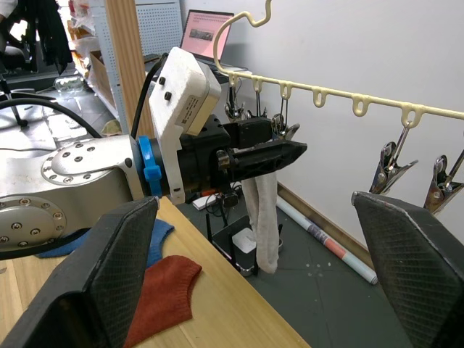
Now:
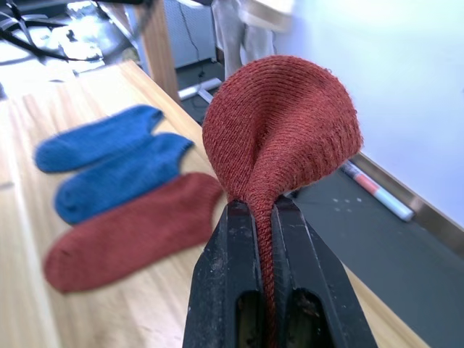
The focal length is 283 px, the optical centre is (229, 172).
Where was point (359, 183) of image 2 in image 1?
[328, 248]
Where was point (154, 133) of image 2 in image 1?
hidden
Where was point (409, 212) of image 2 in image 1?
[375, 274]
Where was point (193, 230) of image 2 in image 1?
[171, 307]
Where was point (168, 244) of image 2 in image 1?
[148, 321]
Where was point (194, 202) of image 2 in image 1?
[172, 281]
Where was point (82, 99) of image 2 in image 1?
hidden
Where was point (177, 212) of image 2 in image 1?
[156, 291]
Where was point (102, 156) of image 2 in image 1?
hidden
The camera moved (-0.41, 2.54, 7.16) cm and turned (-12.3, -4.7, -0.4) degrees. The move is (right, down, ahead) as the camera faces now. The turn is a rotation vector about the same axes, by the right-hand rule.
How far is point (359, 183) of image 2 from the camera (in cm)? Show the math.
Match in image 1: (328, 248)
Lens distortion: small
Without the rotation = (328, 248) rotated by (12.3, 4.7, 0.4) degrees = (351, 188)
Disparity in x = 351 - 359 = -8 px, too small to triangulate
Depth: about 116.7 cm
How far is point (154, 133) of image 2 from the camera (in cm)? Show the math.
Match in image 1: hidden, so can't triangulate
Depth: about 40.8 cm
